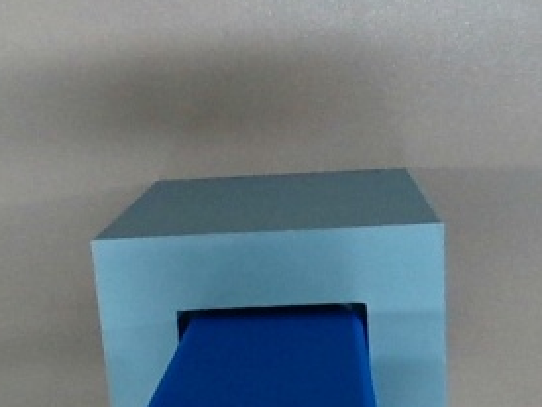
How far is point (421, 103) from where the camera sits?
26.0 centimetres

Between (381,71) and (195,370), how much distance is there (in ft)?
0.436

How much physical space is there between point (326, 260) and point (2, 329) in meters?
0.151

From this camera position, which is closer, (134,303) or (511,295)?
(134,303)

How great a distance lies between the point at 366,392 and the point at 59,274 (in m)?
0.161

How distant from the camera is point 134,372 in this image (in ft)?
0.671

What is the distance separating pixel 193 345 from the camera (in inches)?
7.24

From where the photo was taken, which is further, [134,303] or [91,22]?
[91,22]

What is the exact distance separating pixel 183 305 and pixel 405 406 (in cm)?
6.5

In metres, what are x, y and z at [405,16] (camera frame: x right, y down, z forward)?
(0.046, -0.063, 0.254)

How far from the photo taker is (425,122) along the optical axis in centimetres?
26.1

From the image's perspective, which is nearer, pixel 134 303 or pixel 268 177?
pixel 134 303

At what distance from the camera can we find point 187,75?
26.3cm

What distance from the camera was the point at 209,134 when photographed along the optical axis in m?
0.267

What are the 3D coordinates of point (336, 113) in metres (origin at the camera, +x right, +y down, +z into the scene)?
(0.023, -0.031, 0.262)

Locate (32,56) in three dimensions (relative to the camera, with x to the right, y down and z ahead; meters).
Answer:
(-0.082, -0.051, 0.264)

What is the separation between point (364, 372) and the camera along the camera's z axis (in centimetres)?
16.5

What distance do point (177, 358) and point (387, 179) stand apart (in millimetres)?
105

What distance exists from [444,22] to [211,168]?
0.095 metres

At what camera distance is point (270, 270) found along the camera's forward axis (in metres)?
0.196

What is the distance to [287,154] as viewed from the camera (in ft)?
0.875
